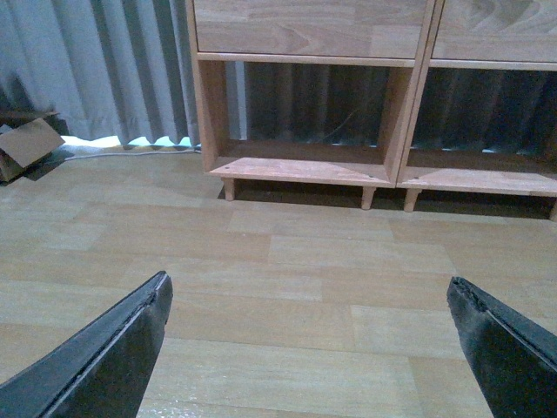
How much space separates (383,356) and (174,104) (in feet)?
3.846

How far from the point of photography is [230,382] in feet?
2.076

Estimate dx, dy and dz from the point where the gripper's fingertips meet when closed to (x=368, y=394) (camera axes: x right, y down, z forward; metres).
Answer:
(0.153, 0.301, 0.516)

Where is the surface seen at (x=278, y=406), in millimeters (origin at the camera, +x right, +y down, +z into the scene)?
(0, 332, 597)

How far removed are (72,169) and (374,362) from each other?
4.179 feet

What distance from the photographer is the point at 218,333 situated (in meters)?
0.728

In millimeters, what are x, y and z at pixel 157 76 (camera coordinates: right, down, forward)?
(-458, -520, 1306)

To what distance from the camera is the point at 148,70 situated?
132.9 cm

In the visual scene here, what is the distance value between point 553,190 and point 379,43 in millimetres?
716

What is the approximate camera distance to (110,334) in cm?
7.2

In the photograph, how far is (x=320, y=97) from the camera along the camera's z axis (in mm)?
1245

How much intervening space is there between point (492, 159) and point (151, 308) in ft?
4.629

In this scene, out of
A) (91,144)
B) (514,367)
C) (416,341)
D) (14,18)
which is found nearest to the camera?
(514,367)

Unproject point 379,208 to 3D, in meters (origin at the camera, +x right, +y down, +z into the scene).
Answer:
(0.335, -0.017, 1.142)

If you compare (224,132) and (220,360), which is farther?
(224,132)

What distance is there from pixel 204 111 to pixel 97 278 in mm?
539

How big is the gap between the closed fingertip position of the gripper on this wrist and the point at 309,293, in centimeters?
74.9

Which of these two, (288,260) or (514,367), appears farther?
(288,260)

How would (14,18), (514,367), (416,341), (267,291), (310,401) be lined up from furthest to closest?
(14,18)
(267,291)
(416,341)
(310,401)
(514,367)

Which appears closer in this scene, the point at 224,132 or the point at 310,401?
the point at 310,401

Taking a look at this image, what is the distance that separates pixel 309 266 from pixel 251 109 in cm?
67.4

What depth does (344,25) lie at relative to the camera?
2.740 ft

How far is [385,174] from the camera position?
113.0 cm

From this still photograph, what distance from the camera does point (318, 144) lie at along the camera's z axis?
1.325m

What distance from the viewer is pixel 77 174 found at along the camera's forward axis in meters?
1.304

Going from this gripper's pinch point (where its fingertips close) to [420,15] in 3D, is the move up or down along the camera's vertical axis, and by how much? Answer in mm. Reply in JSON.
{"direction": "up", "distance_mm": 488}

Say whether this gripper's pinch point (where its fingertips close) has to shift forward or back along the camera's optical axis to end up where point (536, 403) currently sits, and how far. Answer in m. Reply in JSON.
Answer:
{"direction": "back", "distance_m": 0.030}
